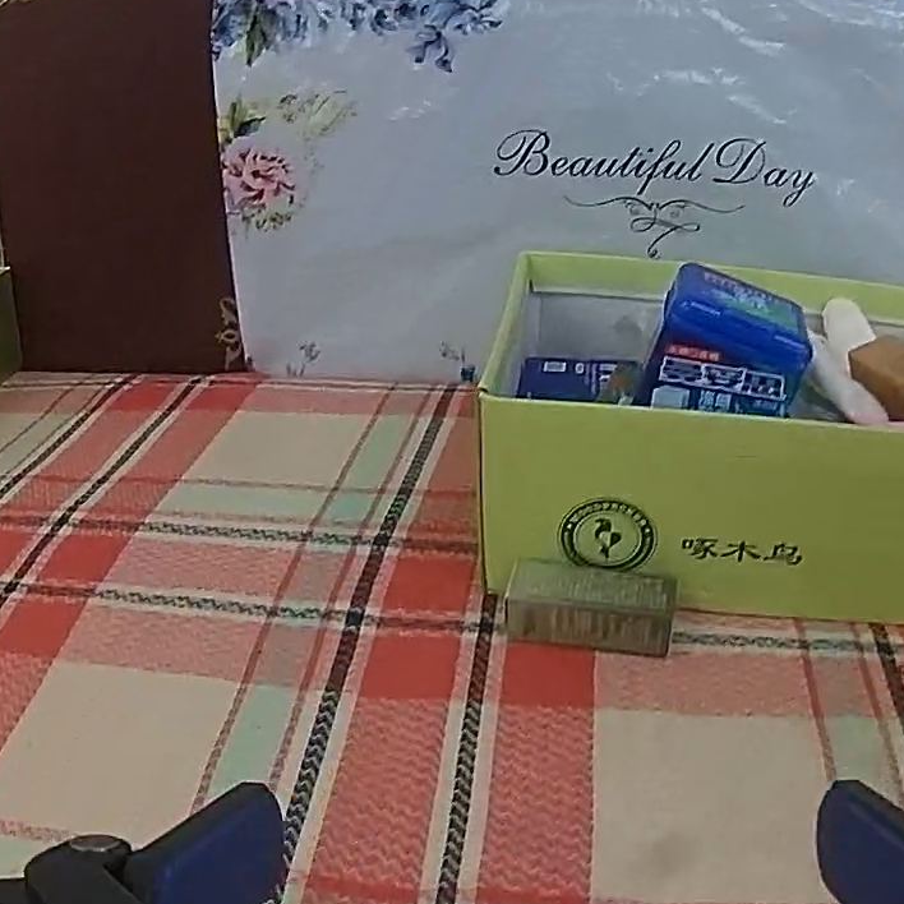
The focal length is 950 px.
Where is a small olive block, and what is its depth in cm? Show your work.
Position in the image: (591, 605)
Opposite edges: (505, 595), (673, 617)
Size in the image = √((673 − 505)² + (617 − 595)²) = 169 px
Real size ≈ 6.0 cm
Distance = focal length × real size / size in the image = 950 × 6.0 / 169 = 33.7 cm
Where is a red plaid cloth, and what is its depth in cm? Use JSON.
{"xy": [180, 669], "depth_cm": 32.6}
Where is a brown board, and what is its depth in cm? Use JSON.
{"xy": [111, 176], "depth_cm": 48.3}
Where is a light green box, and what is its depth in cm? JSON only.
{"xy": [819, 529], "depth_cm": 33.4}
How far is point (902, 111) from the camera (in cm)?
44.5
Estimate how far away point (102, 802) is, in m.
0.272
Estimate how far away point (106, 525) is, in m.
0.397
